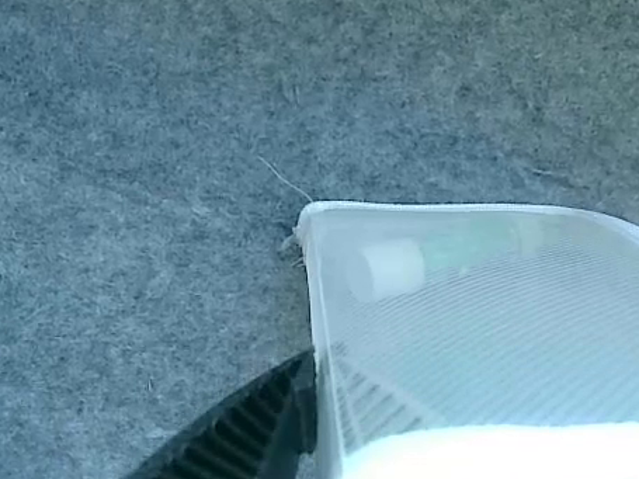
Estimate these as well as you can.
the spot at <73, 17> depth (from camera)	278 millimetres
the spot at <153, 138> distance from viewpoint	272 millimetres
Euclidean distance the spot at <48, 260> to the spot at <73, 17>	103 millimetres
